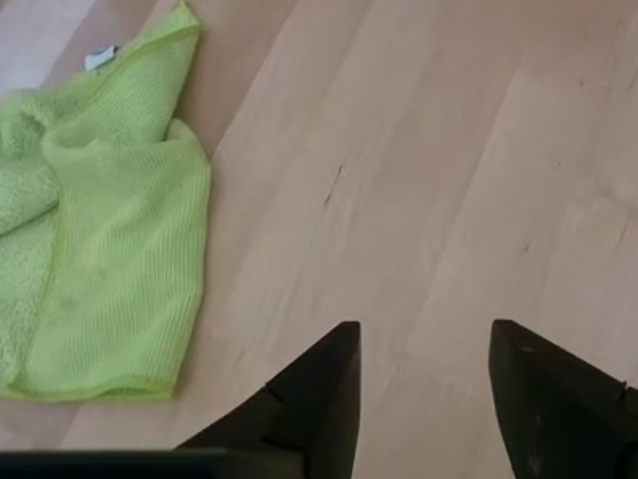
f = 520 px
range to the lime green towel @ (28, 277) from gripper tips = 27 centimetres
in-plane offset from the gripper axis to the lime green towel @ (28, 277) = left 20 centimetres, down 5 centimetres
